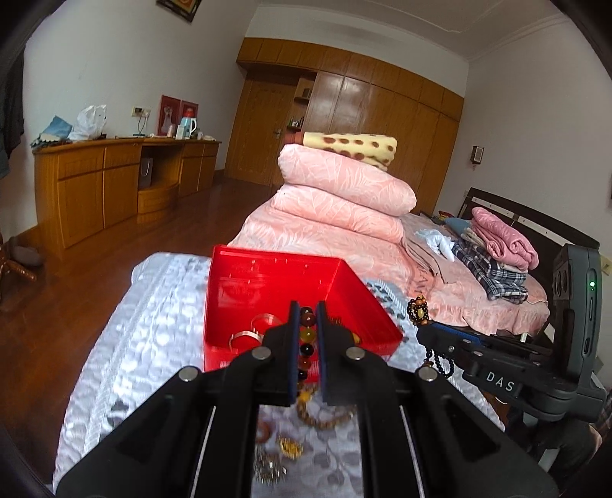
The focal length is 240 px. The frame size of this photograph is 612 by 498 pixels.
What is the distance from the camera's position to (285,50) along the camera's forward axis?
102.68 inches

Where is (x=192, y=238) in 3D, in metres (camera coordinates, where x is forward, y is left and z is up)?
(1.580, 0.841, 0.100)

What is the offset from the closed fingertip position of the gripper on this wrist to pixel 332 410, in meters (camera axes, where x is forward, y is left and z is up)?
(0.097, -0.028, -0.148)

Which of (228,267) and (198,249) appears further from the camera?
(198,249)

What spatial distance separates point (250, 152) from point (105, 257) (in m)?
3.262

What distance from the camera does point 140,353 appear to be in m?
0.214

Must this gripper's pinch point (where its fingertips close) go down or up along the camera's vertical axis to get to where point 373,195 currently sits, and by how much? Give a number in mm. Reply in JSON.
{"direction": "up", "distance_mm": 277}

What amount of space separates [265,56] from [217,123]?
4.346ft

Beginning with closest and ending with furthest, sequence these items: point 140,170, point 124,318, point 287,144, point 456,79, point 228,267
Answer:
point 124,318, point 228,267, point 287,144, point 140,170, point 456,79

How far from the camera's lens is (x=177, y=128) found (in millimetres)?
1812

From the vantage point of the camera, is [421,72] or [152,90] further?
[421,72]

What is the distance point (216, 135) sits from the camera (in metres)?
3.194

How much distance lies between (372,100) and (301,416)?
3.660 m

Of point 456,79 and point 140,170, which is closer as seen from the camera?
point 140,170

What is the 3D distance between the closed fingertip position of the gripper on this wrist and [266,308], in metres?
0.257

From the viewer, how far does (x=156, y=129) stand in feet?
6.007

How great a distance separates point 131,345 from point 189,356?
81 mm

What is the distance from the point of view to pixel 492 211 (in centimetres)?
189.1

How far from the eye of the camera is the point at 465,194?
2.518 m

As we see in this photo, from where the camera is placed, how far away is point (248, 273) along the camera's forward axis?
418mm

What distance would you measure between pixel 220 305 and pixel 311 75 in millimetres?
3787

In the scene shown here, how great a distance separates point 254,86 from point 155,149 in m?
2.618

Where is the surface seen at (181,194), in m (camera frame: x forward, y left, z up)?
(2.104, 1.281, 0.583)

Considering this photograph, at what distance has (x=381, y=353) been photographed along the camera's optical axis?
0.269 m

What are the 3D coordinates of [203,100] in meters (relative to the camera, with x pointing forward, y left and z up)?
(2.451, 1.394, 2.021)

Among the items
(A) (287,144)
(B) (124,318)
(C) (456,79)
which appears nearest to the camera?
(B) (124,318)

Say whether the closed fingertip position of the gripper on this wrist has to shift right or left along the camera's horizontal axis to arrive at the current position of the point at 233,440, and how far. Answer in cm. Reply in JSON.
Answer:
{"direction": "left", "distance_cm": 1.8}
